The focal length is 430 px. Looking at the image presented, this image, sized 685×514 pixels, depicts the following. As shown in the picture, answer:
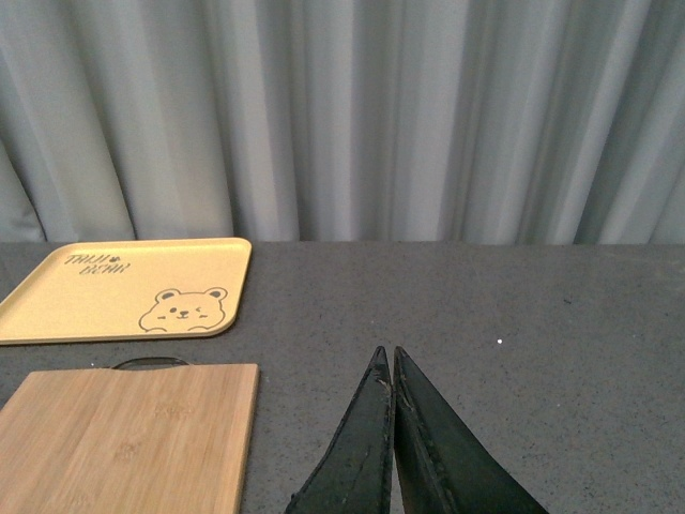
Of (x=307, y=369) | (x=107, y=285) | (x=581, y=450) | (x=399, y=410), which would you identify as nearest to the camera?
(x=399, y=410)

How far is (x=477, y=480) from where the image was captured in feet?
0.203

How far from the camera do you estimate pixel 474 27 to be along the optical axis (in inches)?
22.10

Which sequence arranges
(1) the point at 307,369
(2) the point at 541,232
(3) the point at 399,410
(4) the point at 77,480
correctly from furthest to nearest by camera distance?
(2) the point at 541,232
(1) the point at 307,369
(4) the point at 77,480
(3) the point at 399,410

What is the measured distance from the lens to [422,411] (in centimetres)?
7.6

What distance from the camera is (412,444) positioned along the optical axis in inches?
2.90

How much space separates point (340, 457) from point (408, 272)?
0.580 meters

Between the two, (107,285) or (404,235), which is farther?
(404,235)

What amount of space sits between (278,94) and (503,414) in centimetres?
50.2

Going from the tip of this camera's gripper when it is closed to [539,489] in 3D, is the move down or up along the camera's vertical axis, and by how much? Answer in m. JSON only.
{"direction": "down", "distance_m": 0.166}

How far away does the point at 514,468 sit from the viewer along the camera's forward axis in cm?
36.6

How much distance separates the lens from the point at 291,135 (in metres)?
0.660

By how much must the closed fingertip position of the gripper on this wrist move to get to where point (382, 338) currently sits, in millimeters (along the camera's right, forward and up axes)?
(39, 409, -69)

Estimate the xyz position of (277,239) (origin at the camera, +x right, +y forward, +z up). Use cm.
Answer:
(-11.2, 73.0, 3.9)

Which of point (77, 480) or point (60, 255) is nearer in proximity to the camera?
point (77, 480)

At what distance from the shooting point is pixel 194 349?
19.56 inches

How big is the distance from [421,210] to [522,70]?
24.8 centimetres

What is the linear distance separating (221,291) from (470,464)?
55.6cm

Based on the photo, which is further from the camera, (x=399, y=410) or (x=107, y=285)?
(x=107, y=285)

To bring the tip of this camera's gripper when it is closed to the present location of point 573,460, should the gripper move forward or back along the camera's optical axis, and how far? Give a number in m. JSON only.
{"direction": "forward", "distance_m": 0.271}

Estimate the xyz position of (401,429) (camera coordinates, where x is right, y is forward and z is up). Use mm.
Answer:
(11, 80, -32)

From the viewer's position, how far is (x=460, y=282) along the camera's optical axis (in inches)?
24.09

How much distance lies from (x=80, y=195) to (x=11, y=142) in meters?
0.125

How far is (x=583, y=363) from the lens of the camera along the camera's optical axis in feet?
1.547

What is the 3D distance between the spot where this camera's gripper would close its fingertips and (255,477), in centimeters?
31.7

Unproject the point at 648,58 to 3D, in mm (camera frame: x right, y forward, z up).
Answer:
(419, 581, 280)

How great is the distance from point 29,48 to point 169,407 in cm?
48.5
